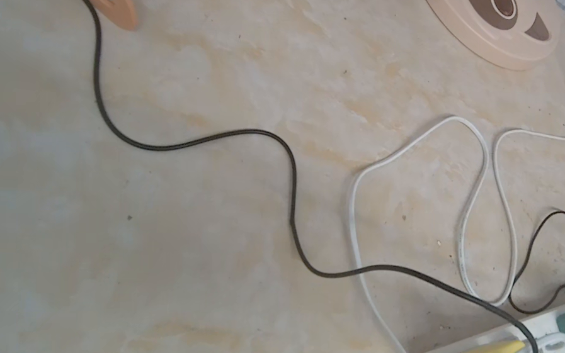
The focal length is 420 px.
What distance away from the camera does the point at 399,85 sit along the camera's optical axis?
0.363 metres

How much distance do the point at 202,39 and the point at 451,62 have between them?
23.3cm

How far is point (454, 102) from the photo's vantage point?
14.88 inches

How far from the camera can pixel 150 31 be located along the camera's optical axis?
1.026 feet

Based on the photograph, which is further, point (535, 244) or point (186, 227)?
point (535, 244)

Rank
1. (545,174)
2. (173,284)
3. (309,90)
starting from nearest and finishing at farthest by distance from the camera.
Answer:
1. (173,284)
2. (309,90)
3. (545,174)

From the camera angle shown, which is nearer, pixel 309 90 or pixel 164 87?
pixel 164 87

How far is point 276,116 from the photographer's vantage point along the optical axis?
0.318 m

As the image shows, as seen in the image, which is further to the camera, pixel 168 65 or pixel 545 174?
pixel 545 174

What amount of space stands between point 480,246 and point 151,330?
0.247 meters

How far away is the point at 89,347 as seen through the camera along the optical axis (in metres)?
0.241

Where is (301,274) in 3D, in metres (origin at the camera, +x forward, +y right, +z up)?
(0.282, 0.015, -0.060)

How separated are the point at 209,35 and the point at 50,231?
0.510 feet

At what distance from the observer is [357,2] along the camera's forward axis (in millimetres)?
382

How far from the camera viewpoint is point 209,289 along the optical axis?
26.4cm

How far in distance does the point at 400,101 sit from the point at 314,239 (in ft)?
0.476

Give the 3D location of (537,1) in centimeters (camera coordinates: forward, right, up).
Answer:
(44.3, 29.9, 19.4)

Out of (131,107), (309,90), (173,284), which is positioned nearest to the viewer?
(173,284)

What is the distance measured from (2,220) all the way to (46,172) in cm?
2.9

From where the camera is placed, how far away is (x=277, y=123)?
315 mm

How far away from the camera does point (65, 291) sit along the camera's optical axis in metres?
0.247

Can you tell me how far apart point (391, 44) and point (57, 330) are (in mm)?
310

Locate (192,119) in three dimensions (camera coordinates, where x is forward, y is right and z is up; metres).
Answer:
(0.299, -0.054, 0.034)
